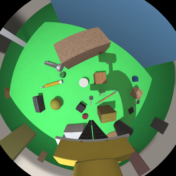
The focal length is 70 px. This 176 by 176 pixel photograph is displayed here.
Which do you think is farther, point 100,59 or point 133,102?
point 133,102

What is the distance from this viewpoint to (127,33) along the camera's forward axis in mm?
274

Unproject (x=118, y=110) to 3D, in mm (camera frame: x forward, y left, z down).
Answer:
(322, -172, 126)

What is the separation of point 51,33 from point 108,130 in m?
0.728

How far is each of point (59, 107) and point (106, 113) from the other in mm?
205

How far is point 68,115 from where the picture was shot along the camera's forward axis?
0.314 metres

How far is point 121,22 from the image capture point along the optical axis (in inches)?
8.59

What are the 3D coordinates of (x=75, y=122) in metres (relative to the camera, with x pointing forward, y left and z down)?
(0.317, 0.070, 0.188)

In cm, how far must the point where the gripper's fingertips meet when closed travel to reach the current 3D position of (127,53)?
40.0

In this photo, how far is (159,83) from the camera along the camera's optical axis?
3.984 feet

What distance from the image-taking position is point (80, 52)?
0.204 m

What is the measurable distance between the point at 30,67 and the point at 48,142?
2.150m

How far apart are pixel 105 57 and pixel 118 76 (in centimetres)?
12.1

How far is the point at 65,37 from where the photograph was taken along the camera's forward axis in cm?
28.6

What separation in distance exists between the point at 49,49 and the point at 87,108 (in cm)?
39.5

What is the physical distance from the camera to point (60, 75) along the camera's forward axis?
0.282 m

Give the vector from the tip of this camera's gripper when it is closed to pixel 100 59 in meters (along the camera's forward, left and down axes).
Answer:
(0.164, -0.055, -0.219)

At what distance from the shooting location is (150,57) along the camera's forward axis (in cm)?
30.2

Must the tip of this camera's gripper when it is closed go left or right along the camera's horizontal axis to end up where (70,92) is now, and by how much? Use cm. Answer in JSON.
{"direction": "left", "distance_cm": 9.4}

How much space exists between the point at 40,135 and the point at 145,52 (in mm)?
2612

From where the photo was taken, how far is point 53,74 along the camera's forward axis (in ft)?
0.980

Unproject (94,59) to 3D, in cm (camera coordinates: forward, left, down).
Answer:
(30.1, -3.0, -14.1)
